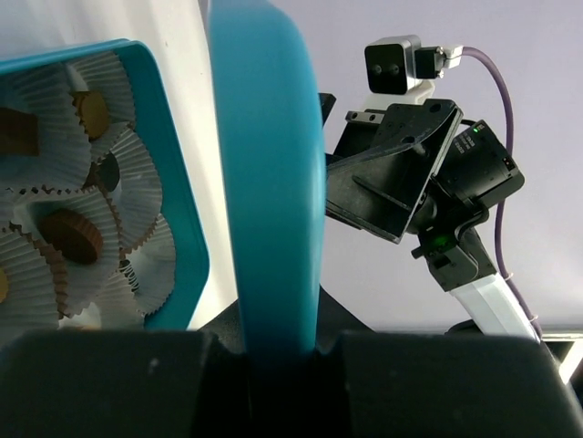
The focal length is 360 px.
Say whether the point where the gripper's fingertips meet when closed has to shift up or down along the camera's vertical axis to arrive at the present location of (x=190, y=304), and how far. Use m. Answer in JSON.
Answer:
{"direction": "down", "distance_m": 0.046}

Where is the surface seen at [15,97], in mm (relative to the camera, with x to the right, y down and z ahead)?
(-137, -61, 175)

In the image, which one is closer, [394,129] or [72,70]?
[72,70]

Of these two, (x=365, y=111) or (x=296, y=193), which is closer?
(x=296, y=193)

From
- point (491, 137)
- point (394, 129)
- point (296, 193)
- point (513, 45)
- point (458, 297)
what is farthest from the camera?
point (513, 45)

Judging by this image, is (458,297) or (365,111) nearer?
(365,111)

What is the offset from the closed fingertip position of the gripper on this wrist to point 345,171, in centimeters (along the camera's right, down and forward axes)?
(3.6, -4.8, 6.7)

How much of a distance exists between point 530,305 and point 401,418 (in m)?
0.960

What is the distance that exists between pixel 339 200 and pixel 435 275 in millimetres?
204

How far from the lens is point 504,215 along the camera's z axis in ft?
2.338

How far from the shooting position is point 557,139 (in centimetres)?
62.3

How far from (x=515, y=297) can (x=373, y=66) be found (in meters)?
0.317

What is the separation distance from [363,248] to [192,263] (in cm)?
57.0

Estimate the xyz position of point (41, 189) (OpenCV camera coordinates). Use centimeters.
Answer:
(-11.9, -1.5, 16.7)

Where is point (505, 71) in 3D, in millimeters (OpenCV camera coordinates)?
(348, -244, 578)

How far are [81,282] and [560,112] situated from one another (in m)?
0.734

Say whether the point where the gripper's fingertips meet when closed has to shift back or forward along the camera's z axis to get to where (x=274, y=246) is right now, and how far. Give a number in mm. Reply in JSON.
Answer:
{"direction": "back", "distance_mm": 94}

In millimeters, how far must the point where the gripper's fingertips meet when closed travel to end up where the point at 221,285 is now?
385

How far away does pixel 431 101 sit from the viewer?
0.791 ft

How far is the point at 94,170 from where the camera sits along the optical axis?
0.209 meters

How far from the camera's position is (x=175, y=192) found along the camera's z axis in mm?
278

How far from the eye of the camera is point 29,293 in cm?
16.9

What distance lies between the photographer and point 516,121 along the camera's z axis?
2.022 ft

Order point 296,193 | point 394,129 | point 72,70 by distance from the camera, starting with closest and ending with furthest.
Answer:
point 296,193, point 72,70, point 394,129

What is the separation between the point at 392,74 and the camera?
0.295 m

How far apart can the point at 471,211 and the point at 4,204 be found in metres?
0.346

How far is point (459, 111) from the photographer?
0.770 ft
